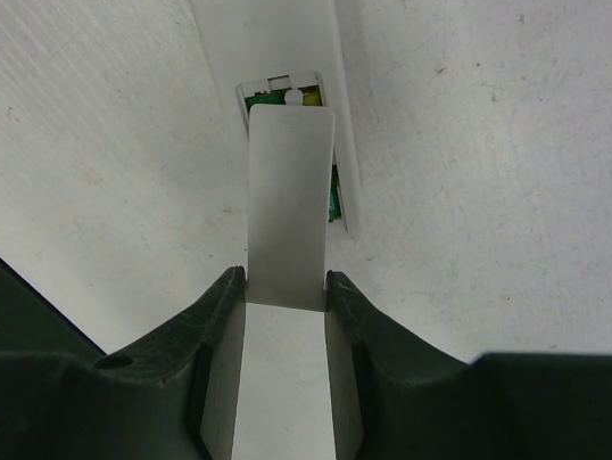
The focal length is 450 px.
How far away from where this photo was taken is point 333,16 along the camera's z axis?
11.0cm

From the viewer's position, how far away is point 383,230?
0.174 meters

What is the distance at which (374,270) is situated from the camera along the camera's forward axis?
7.35 inches

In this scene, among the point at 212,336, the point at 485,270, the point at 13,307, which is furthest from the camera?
the point at 13,307

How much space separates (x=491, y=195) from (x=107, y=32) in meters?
0.139

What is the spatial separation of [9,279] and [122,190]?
84 millimetres

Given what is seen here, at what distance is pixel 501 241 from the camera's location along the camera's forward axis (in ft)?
0.574

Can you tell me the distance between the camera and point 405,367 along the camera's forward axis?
0.233 ft

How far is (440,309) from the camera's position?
7.83 inches

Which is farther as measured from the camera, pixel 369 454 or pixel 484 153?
pixel 484 153

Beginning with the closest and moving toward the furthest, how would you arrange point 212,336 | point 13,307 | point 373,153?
point 212,336
point 373,153
point 13,307

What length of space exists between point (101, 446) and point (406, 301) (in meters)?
0.168

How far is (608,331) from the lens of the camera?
0.666ft

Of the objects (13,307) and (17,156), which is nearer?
(17,156)

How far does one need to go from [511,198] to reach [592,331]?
0.089 metres

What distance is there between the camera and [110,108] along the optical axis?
5.82 inches

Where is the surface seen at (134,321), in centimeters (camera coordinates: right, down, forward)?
(-8.3, 4.4, 21.4)

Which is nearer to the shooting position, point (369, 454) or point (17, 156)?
point (369, 454)

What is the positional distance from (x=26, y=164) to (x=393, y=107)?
13.4 centimetres

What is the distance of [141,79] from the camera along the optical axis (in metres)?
0.141

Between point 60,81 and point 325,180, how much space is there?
9.4cm

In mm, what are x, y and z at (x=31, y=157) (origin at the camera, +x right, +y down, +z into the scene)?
(-101, -27, 161)

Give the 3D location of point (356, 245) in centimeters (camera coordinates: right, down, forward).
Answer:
(2.0, 0.6, 17.9)
